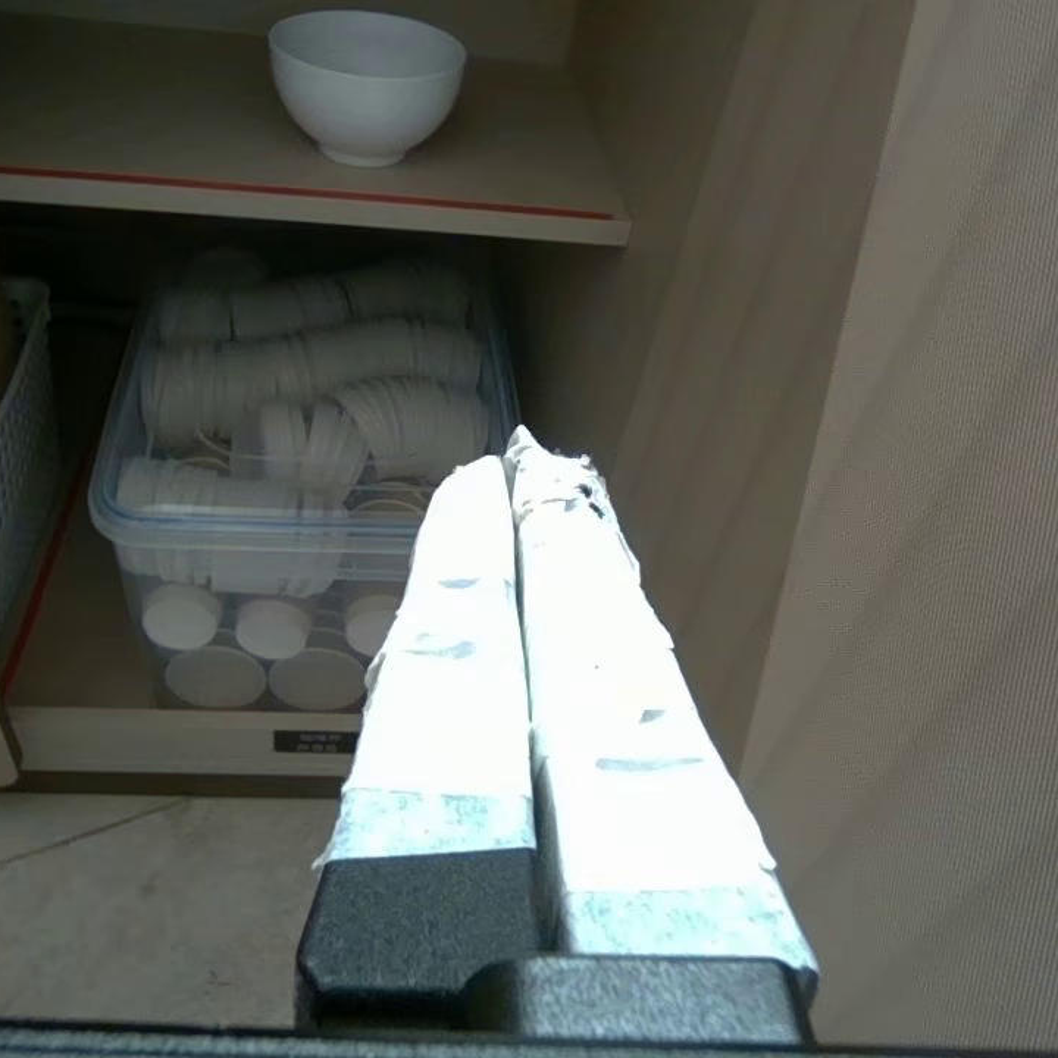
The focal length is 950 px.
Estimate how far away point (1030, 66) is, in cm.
24.8
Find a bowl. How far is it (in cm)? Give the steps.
Location: (368, 81)
Edge pixels: (271, 72), (452, 104)
Apparent size = sqrt((452 - 271)**2 + (104 - 72)**2) = 184 px
True size ~ 10.4 cm
Depth = focal length * true size / apparent size = 950 * 10.4 / 184 = 53.7 cm
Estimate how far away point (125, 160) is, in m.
0.549
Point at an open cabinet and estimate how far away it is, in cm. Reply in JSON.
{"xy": [194, 132], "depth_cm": 58.3}
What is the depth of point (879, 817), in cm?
32.5
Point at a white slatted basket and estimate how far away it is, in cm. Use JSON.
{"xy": [5, 454], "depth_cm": 74.3}
